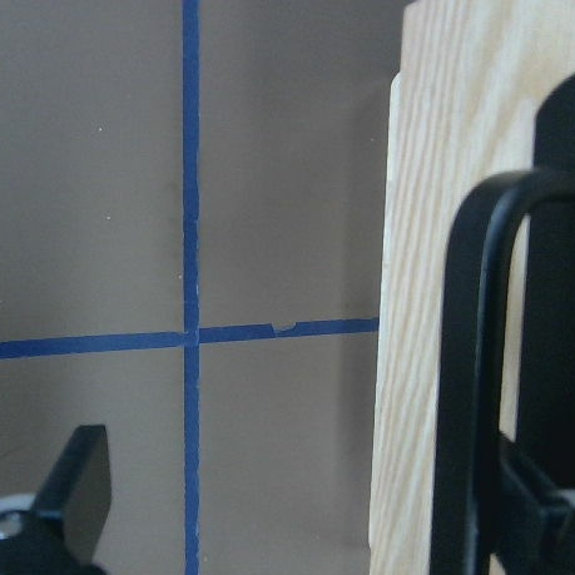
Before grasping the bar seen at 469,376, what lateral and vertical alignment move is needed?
36 millimetres right and 30 millimetres up
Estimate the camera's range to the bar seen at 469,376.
121 millimetres
